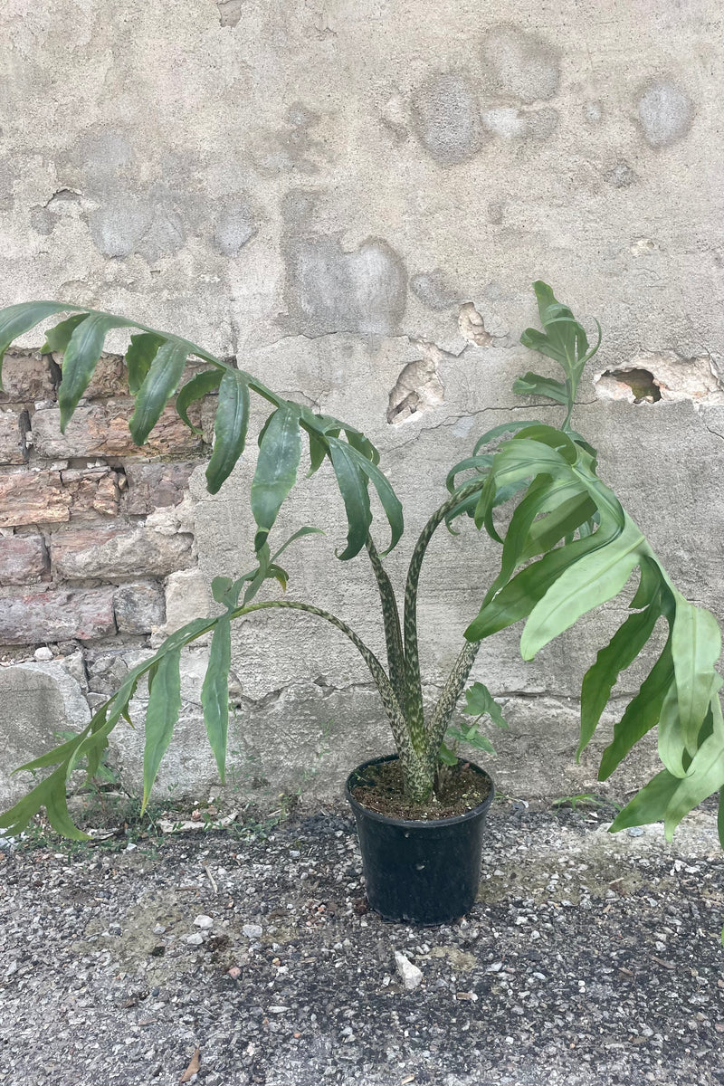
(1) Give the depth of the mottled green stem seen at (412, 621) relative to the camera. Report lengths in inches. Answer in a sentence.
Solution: Looking through the camera, the mottled green stem seen at (412, 621) is about 57.2 inches away.
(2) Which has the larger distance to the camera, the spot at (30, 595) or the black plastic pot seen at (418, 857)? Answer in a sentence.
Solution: Between the spot at (30, 595) and the black plastic pot seen at (418, 857), the one lying at greater depth is the spot at (30, 595).
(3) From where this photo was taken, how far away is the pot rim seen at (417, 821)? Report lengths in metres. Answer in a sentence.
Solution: The z-distance from the camera to the pot rim seen at (417, 821) is 1.410 metres.
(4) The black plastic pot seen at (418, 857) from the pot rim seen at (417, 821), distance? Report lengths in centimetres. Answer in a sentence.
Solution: Measured in 3D, the distance from the black plastic pot seen at (418, 857) to the pot rim seen at (417, 821) is 6.1 centimetres.
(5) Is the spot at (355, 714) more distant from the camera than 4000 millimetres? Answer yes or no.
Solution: no
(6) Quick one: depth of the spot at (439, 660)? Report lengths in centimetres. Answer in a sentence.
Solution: The spot at (439, 660) appears at a camera distance of 170.9 centimetres.
